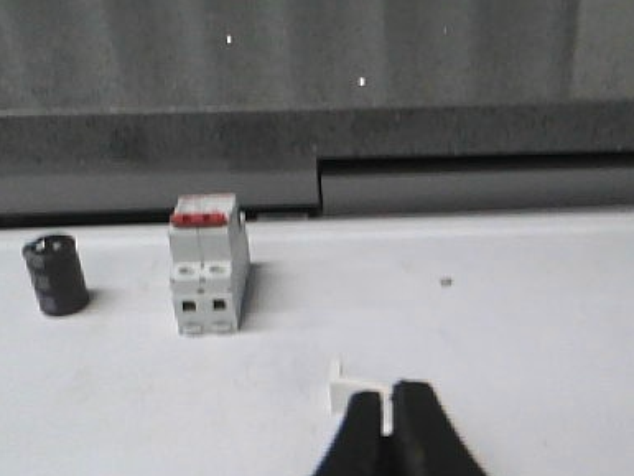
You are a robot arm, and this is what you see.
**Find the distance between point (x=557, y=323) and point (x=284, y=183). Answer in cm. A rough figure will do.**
23 centimeters

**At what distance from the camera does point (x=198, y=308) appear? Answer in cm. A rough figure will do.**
49 centimeters

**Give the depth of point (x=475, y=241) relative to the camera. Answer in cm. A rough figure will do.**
57 centimeters

